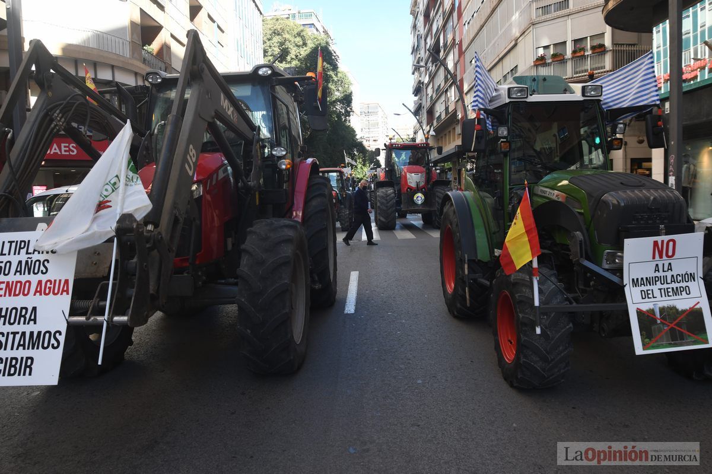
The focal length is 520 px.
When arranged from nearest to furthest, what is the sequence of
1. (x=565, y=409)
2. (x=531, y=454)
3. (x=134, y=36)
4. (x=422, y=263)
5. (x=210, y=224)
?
(x=531, y=454) → (x=565, y=409) → (x=210, y=224) → (x=422, y=263) → (x=134, y=36)

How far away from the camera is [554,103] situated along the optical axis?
506 centimetres

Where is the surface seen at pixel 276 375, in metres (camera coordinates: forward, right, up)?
(4.30, -0.66, -1.14)

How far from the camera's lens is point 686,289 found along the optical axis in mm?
3590

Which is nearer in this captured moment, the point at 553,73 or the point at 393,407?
the point at 393,407

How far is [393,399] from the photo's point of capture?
12.8 feet

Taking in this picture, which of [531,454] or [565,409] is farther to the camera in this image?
[565,409]

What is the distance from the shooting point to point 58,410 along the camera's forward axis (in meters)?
3.82

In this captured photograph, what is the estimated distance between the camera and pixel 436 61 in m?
52.2

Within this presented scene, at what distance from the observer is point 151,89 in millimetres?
5305

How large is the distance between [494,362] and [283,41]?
143 ft

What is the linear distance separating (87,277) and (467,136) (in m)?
3.62

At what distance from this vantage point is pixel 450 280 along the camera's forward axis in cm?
677

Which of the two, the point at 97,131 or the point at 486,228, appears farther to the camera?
the point at 486,228

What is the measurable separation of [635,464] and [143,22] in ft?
85.2

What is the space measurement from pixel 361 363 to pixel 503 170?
2355 mm

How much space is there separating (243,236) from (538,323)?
278 cm

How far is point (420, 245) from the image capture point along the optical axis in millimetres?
13312

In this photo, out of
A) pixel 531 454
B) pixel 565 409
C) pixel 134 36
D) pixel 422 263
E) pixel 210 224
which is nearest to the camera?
pixel 531 454

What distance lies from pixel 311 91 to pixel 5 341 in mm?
3982

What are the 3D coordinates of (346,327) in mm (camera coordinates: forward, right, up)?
(5883, -104, -1023)

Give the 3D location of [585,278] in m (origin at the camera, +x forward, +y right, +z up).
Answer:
(4.04, 1.77, -0.32)

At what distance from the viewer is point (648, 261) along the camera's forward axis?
357 cm
